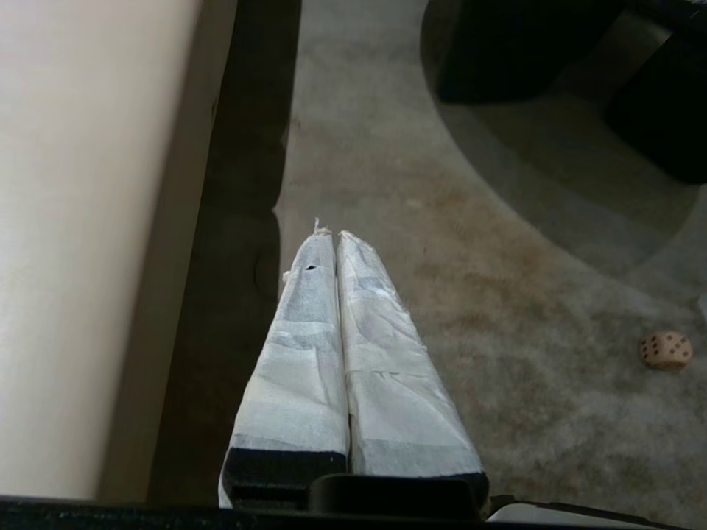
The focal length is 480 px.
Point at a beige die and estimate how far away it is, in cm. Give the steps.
Location: (666, 350)
Endpoints: (666, 330), (666, 369)
Size in the image = 369 - 330 = 39 px
Real size ≈ 6.2 cm
Distance = focal length · real size / size in the image = 480 · 6.2 / 39 = 76.3 cm
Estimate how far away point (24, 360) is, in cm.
25.5
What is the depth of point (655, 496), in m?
0.691
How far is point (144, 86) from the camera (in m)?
0.354
